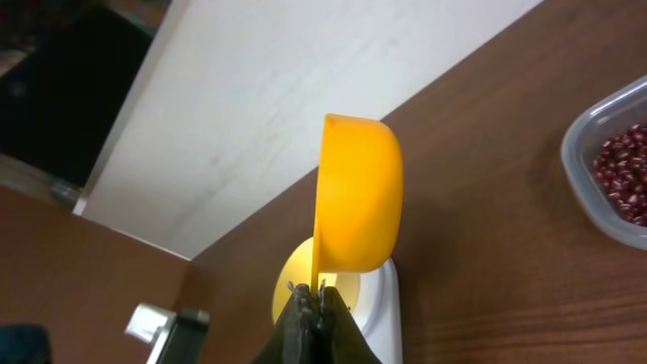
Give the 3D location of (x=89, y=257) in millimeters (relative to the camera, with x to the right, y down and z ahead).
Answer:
(-677, 222, 953)

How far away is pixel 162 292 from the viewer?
40.21 inches

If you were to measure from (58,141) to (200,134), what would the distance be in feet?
1.992

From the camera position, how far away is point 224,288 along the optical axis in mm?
771

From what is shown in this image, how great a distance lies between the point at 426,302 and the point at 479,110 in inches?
9.96

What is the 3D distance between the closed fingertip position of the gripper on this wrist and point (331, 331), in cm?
2.8

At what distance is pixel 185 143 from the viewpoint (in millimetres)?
719

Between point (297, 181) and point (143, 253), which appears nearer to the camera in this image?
point (297, 181)

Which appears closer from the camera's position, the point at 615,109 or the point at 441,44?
the point at 615,109

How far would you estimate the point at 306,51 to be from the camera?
532 mm

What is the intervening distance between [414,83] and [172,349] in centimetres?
50.5

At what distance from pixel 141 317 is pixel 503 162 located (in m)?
0.375

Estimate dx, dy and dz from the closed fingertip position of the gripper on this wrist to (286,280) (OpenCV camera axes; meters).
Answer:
(-0.044, 0.094, 0.331)

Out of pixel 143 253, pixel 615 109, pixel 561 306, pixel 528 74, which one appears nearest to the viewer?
pixel 615 109

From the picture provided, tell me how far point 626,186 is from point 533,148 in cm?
13.1

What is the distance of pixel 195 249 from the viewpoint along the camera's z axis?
3.497 feet

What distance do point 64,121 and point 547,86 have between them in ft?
4.061

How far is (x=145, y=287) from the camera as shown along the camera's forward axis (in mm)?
1000

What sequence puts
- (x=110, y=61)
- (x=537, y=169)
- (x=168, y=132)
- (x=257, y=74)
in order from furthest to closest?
(x=110, y=61)
(x=168, y=132)
(x=257, y=74)
(x=537, y=169)

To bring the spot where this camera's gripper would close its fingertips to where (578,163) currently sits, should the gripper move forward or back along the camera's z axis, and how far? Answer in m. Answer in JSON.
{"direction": "forward", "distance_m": 0.126}

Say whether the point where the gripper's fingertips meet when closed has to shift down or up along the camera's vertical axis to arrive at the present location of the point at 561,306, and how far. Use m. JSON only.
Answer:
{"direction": "down", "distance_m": 0.061}

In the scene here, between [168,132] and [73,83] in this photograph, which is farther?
[73,83]

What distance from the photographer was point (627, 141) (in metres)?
0.225

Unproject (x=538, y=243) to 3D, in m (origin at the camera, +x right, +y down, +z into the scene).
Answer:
(0.191, 0.054, 0.285)

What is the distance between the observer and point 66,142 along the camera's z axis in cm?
99.0

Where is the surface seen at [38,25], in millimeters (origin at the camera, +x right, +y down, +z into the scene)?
(-1119, -619, 1294)

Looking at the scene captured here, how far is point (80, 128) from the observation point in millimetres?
1030
